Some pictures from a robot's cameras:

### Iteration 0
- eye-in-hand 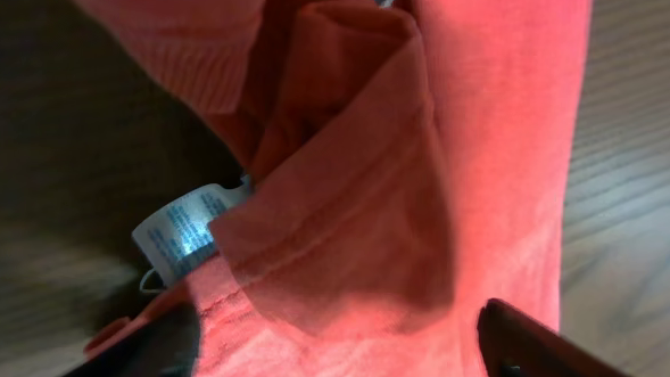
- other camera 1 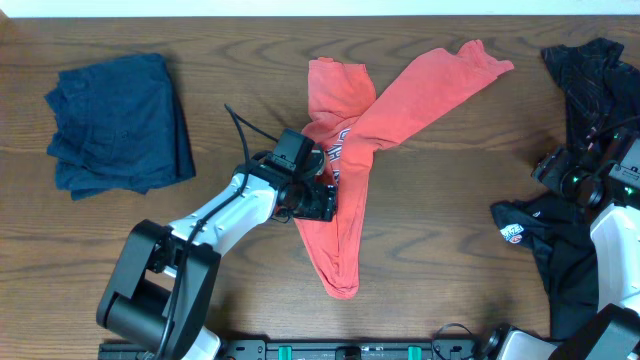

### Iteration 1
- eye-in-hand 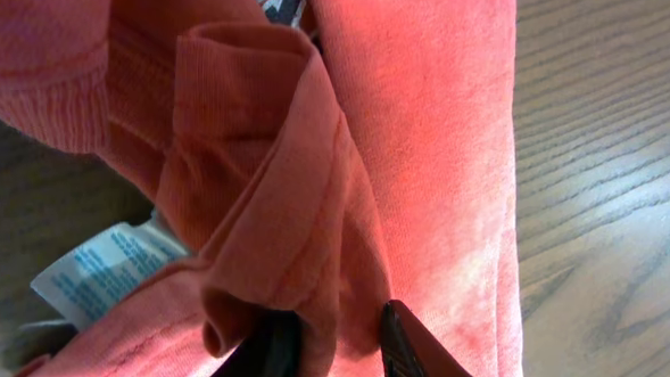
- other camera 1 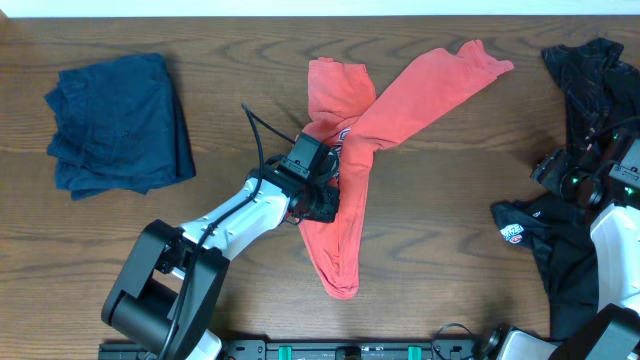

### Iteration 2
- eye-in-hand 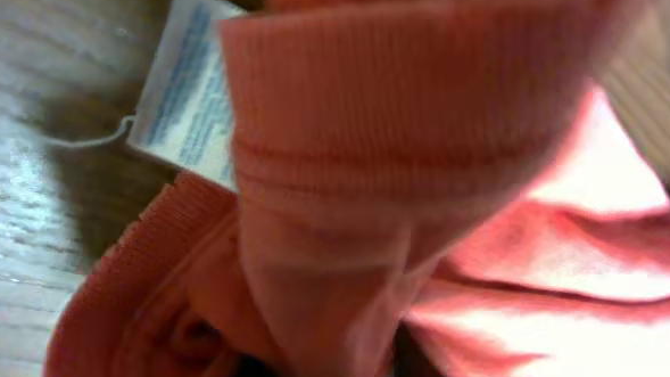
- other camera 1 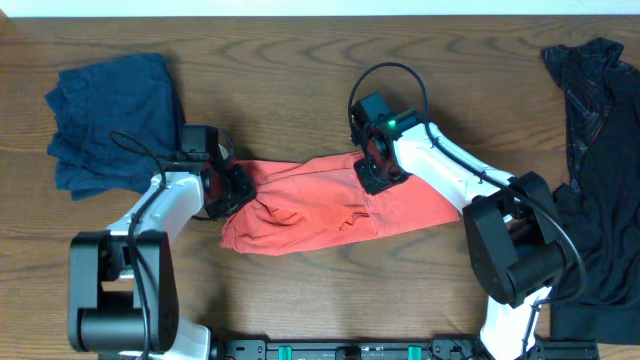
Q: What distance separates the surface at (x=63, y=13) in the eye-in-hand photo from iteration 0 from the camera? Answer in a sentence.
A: The surface at (x=63, y=13) in the eye-in-hand photo from iteration 0 sits about 77 millimetres away.
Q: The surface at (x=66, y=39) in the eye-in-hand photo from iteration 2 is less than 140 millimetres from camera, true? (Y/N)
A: Y
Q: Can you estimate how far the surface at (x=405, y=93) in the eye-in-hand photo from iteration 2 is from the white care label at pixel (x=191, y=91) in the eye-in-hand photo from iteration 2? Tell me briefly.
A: About 41 millimetres, straight-line.
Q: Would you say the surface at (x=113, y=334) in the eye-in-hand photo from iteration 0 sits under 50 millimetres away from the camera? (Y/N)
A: N
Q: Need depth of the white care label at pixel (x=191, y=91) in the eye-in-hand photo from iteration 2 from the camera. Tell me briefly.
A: Maybe 70 millimetres.
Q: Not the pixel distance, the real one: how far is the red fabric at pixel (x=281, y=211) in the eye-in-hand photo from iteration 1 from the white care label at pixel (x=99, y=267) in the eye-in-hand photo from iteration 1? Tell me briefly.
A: Roughly 50 millimetres.
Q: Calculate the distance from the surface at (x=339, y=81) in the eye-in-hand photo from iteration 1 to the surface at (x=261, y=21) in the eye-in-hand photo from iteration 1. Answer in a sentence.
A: It comes to 23 millimetres.
